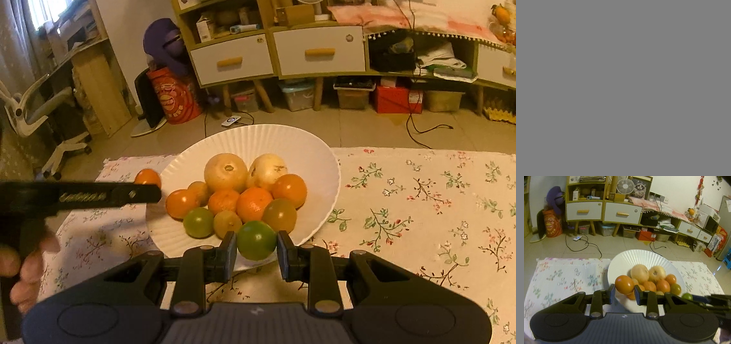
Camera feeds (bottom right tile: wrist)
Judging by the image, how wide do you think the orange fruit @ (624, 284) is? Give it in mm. 34 mm
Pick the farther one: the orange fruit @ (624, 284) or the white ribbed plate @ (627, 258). The white ribbed plate
